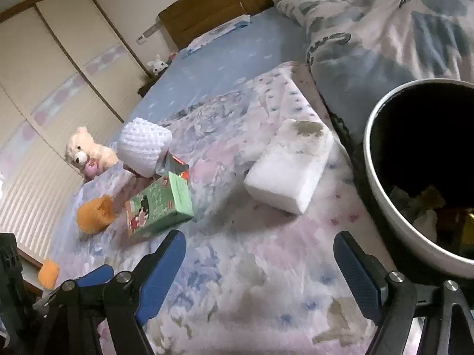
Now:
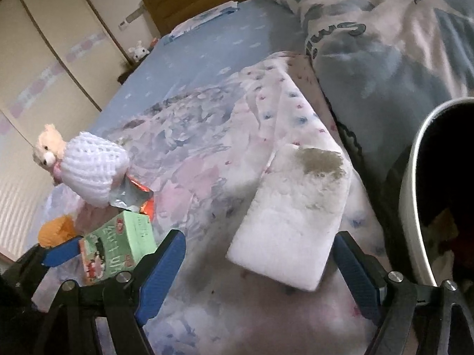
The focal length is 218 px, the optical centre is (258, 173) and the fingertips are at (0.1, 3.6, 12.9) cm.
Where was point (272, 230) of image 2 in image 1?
[274, 165]
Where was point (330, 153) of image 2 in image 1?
[315, 123]
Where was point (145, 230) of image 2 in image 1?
[184, 188]
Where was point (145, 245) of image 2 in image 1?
[184, 197]
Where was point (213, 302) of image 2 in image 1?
[233, 229]
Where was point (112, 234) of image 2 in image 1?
[157, 190]
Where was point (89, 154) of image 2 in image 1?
[144, 131]
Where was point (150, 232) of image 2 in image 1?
[186, 190]
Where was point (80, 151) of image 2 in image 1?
[136, 130]
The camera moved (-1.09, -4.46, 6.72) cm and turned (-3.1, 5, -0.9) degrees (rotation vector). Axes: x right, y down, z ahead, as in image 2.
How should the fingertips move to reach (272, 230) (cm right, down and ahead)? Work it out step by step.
Same point in image 1: (274, 165)
Lens distortion: small
With the camera's turn undone = (274, 165) rotated by (3.1, -5, 0.9) degrees = (255, 153)
Disparity in y = 153 − 230 = -77 px
Pixels from centre = 153 − 173 = -20 px
Depth = (focal length × move down − pixels from centre × move ahead) / disparity = (218 × (-4.46) − (-20) × 6.72) / (-77) = (-972.28 − (-134.4)) / (-77) = -837.88 / (-77) = 10.9 cm
Right of the camera = (x − centre x) × depth / focal length = (272 − 258) × 10.9 / 218 = 0.7 cm
Down from the camera = (y − centre y) × depth / focal length = (230 − 173) × 10.9 / 218 = 2.9 cm
From the fingertips = (right, down, depth) − fingertips = (0.7, 2.9, 10.9) − (0.1, 3.6, 12.9) = (0.6, -0.7, -2.0) cm
If I closed now, would that point be between the fingertips? maybe
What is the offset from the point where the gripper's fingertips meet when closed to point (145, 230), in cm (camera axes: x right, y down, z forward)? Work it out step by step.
Same point in image 1: (184, 188)
Lens distortion: too large to triangulate
Estimated depth ≈ 15.7 cm
Right of the camera ≈ -9.2 cm
Down from the camera ≈ 4.6 cm
From the fingertips = (right, down, depth) − fingertips = (-9.2, 4.6, 15.7) − (0.1, 3.6, 12.9) = (-9.3, 1.0, 2.8) cm
If I closed now, would that point be between the fingertips? no
